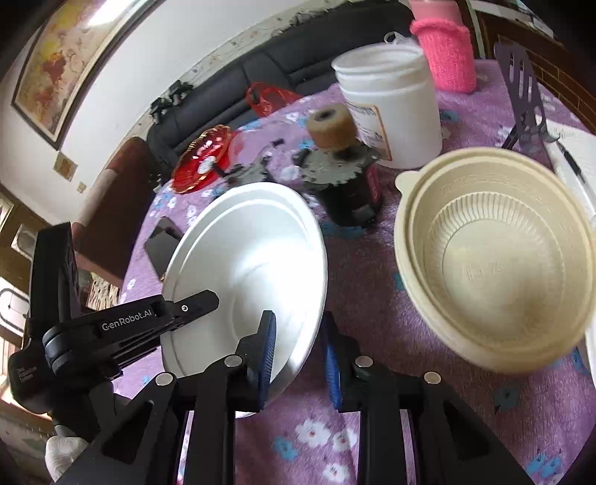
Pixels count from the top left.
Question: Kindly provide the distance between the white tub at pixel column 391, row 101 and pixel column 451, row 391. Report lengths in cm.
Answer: 18.7cm

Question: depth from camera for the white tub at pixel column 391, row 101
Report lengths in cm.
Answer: 13.5cm

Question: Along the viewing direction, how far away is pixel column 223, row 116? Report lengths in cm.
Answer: 102.2cm

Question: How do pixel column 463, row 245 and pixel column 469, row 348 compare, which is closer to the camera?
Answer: pixel column 469, row 348

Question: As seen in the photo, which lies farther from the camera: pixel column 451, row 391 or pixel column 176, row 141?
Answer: pixel column 176, row 141

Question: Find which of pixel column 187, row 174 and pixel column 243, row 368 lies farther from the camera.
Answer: pixel column 187, row 174

